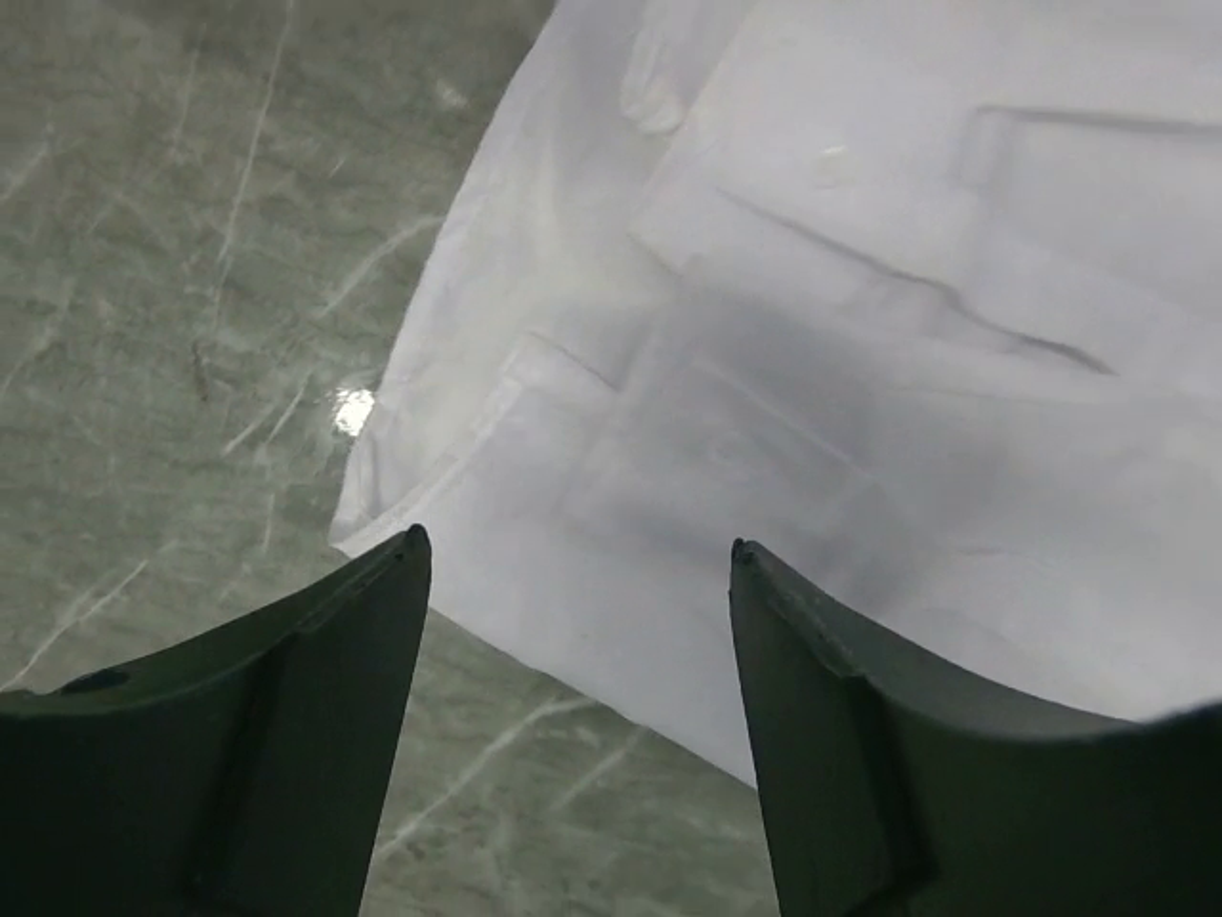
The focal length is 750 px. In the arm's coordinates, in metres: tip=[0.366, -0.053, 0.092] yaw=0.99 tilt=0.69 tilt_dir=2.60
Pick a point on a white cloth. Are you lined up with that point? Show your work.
White cloth: at (739, 300)
Where the gripper would land, going straight down: (600, 472)
Gap right in the image ≈ 0.039 m
Gap up in the image ≈ 0.051 m
Image right, in the arm's axes = (cos(yaw), sin(yaw)) = (cos(0.99), sin(0.99)) = (0.549, 0.836)
Image up, in the arm's axes = (-sin(yaw), cos(yaw)) = (-0.836, 0.549)
Move = gap right · image right + gap up · image up = 0.039 · (0.549, 0.836) + 0.051 · (-0.836, 0.549) = (-0.021, 0.061) m
Target = tip + move = (0.366, -0.053) + (-0.021, 0.061) = (0.345, 0.008) m
Length of the move = √((-0.021)² + 0.061²) = 0.065 m
Lined up (within 0.02 m)? 0.065 ≥ 0.02, so no
